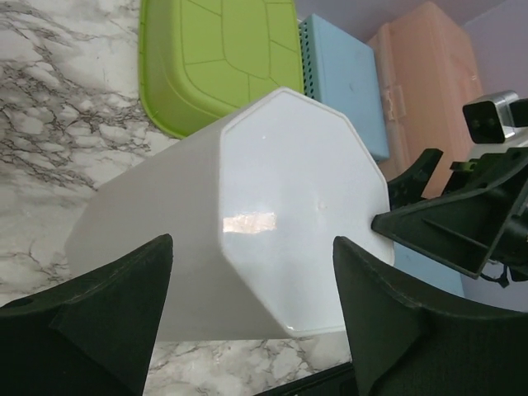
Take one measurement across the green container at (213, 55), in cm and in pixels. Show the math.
Physical size ≈ 26.4 cm
Edge pixels: (139, 68), (301, 68)
Apparent size = 301 - 139 = 162 px
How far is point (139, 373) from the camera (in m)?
0.11
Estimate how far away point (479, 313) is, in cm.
6.0
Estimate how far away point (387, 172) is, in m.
0.67
